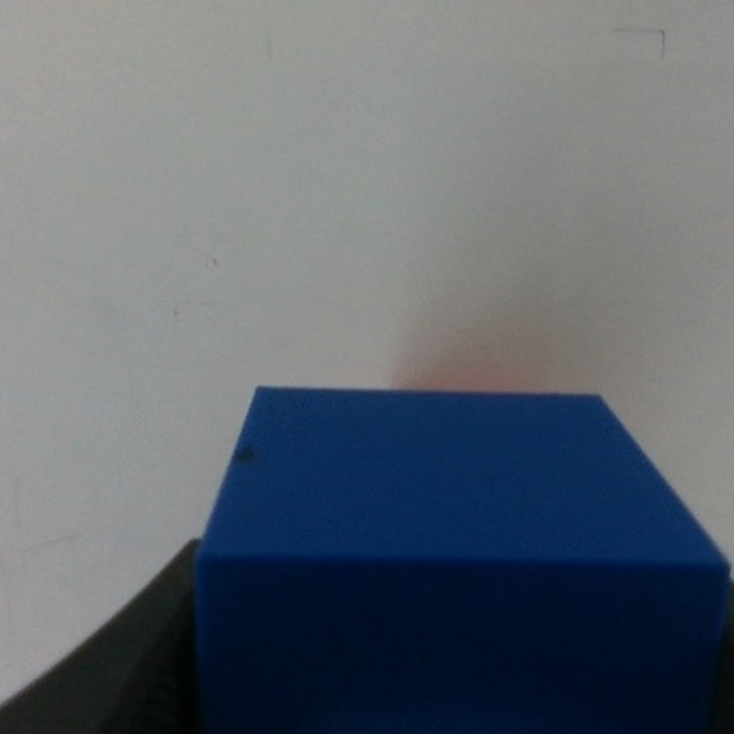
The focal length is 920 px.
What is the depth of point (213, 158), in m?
0.27
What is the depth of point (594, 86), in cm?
26.5
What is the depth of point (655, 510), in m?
0.11
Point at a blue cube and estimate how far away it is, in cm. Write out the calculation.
Pixel: (457, 541)
Endpoints: (196, 560), (724, 560)
Size in the image = 724 − 196 = 528 px
Real size ≈ 5.6 cm
Depth = focal length × real size ÷ size in the image = 920 × 5.6 ÷ 528 = 9.8 cm
